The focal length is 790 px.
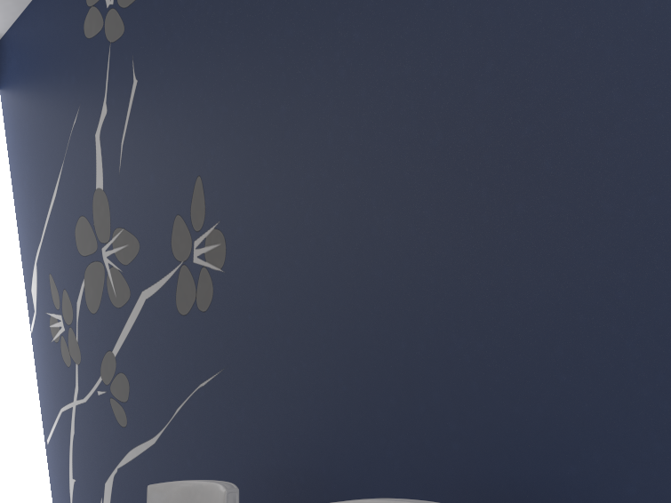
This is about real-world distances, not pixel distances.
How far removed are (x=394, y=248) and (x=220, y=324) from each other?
3.66 ft

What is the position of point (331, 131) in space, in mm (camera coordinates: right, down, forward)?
(-12, -416, 2716)

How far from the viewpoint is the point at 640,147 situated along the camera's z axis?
188 centimetres

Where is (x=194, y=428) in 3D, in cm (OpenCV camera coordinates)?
(-64, 81, 359)

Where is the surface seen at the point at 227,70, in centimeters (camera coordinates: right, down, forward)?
(-44, -73, 318)

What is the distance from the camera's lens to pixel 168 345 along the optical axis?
12.2ft

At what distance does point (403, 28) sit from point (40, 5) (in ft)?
10.0

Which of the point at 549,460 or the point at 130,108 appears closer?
the point at 549,460

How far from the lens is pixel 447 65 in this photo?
2305 millimetres

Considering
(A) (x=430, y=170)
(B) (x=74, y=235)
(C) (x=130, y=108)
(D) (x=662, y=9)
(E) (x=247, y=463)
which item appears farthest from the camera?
(B) (x=74, y=235)

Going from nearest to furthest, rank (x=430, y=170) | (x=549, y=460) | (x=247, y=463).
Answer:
(x=549, y=460)
(x=430, y=170)
(x=247, y=463)

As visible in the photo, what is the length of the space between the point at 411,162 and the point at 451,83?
10.9 inches

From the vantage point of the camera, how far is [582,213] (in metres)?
2.01

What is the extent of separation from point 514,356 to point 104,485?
3.02 metres

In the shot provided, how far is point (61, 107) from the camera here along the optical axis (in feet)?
14.8

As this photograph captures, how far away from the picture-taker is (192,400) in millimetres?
3588

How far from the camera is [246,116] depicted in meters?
3.10

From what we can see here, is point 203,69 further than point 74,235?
No

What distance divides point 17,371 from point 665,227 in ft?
15.2

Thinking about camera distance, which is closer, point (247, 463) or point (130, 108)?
point (247, 463)

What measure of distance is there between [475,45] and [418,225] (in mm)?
565

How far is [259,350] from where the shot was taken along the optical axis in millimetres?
3149

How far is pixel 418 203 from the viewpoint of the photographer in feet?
7.99
